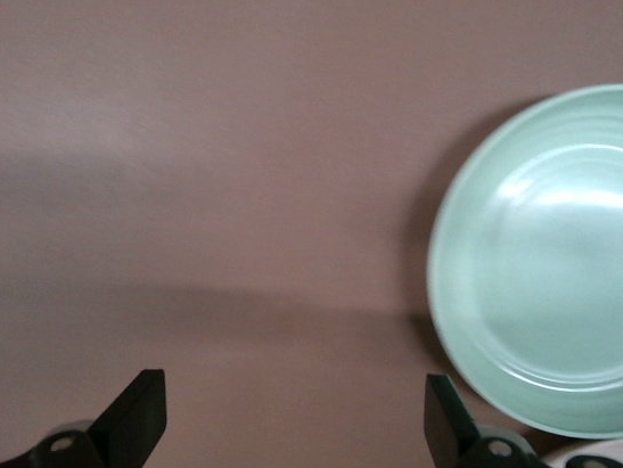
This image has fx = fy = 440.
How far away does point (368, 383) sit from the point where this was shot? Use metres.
0.276 metres
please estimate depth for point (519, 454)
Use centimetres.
10.2 centimetres
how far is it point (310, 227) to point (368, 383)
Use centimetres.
10.5 centimetres
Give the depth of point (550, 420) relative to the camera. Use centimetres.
25.4 centimetres
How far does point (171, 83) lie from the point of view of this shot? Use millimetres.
257 millimetres
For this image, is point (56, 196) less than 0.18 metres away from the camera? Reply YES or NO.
NO
